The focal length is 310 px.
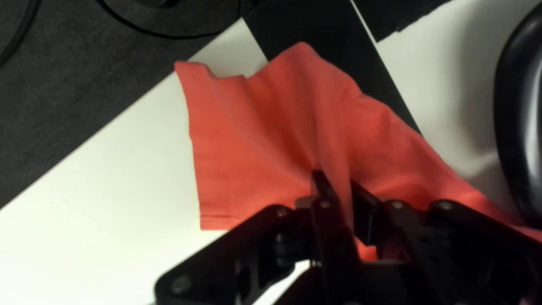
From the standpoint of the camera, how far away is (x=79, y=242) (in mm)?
246

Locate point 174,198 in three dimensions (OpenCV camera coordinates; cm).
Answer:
(-6.7, 3.0, 21.1)

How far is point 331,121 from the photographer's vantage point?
0.149m

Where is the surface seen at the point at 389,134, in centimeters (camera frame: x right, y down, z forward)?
(5.6, -0.9, 15.0)

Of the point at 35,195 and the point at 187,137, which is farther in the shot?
the point at 35,195

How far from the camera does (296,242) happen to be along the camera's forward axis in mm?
122

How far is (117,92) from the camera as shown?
3.715 ft

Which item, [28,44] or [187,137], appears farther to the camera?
[28,44]

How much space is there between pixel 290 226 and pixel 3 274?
311 millimetres

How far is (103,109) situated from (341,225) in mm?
1265

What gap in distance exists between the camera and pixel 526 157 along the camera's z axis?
0.123m

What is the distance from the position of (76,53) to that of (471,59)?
4.261 feet

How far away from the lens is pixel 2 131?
1.297 m

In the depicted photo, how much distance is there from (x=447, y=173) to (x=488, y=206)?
0.024 metres

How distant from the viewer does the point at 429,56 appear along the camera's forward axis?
0.144 meters

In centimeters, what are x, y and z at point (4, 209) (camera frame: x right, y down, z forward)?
(-21.9, 4.6, 25.4)

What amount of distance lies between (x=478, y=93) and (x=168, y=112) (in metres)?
0.167

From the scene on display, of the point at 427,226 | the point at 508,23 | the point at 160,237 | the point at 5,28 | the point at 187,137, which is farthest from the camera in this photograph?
the point at 5,28

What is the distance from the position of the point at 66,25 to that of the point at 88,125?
1.181 feet

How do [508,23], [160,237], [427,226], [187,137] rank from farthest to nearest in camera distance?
[160,237] → [187,137] → [508,23] → [427,226]

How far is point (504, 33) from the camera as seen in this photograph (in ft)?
0.443

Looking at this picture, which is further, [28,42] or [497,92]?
[28,42]

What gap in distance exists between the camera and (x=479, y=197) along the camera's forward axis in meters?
0.145
